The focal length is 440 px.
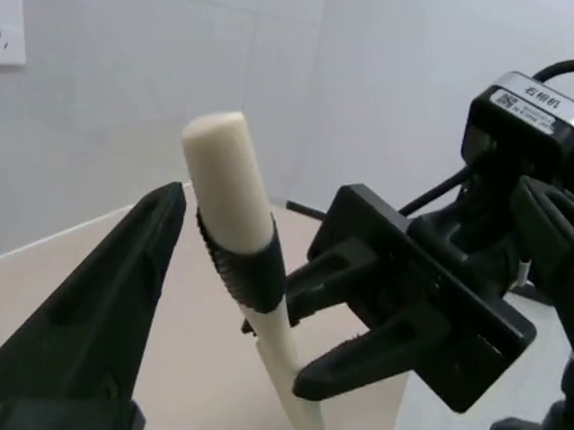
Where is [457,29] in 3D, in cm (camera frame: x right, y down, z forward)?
(48.8, -53.0, 119.5)

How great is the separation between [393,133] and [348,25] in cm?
36.0

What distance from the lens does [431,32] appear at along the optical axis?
122.3cm

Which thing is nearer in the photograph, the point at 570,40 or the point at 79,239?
the point at 79,239

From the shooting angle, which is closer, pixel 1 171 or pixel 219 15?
pixel 1 171

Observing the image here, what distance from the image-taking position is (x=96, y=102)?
2.112ft

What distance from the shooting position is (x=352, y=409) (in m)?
0.435

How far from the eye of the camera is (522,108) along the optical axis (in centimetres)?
20.5

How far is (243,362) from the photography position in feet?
1.531

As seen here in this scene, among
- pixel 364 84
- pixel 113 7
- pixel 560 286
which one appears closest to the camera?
pixel 560 286

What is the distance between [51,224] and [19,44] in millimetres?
249

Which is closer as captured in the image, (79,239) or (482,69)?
(79,239)

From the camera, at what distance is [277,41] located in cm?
104.1

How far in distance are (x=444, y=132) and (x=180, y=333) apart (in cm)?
111.4

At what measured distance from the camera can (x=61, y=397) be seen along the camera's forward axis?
0.067 meters

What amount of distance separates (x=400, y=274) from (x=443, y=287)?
24mm

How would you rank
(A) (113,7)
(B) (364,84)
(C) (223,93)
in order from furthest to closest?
(B) (364,84) → (C) (223,93) → (A) (113,7)

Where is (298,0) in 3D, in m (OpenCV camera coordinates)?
(0.029, -0.543, 1.092)

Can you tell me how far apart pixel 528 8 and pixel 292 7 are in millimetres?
677

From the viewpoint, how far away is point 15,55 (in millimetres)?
514

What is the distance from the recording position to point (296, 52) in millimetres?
1148

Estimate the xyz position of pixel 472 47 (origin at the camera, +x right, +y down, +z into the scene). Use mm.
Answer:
(530, -481, 1192)

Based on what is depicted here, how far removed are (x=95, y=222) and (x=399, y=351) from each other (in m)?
0.633
